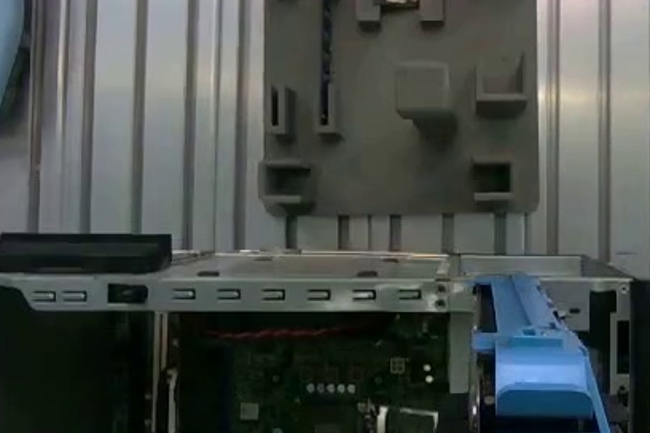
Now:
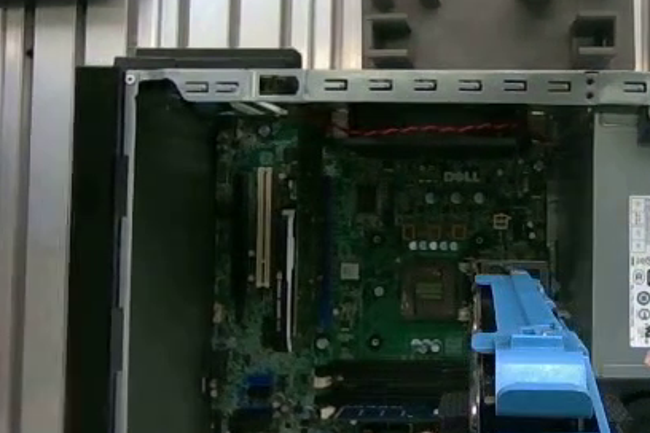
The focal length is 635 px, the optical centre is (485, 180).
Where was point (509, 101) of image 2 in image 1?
[358, 309]
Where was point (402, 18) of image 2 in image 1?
[296, 163]
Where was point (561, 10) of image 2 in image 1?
[463, 145]
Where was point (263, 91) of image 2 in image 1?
[112, 300]
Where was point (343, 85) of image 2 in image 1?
[191, 294]
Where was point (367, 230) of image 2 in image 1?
[266, 369]
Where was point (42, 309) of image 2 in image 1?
out of view
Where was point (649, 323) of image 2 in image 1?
out of view
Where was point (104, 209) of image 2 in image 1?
out of view
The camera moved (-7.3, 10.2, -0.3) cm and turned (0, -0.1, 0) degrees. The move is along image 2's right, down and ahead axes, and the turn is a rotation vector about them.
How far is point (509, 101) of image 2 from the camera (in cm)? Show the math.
In image 1: (358, 309)
Lens distortion: small
Corrected for the turn = (358, 309) rotated by (0, 0.1, 0) degrees = (359, 309)
Disparity in y = 309 - 101 = 208 px
Pixels from centre = 309 - 180 = 129 px
Depth = (focal length * move down - pixels from centre * move ahead) / disparity = (635 * 10.2 - 129 * (-0.3)) / 208 = (6477 - (-38.7)) / 208 = 6515.7 / 208 = 31.3 cm
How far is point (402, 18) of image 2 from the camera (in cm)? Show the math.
In image 1: (296, 163)
Lens distortion: small
Corrected for the turn = (296, 163) rotated by (0, 0.1, 0) degrees = (297, 163)
Disparity in y = 163 - 18 = 145 px
Pixels from centre = 163 - 180 = -17 px
Depth = (focal length * move down - pixels from centre * move ahead) / disparity = (635 * 10.2 - (-17) * (-0.3)) / 145 = (6477 - 5.1) / 145 = 6471.9 / 145 = 44.6 cm
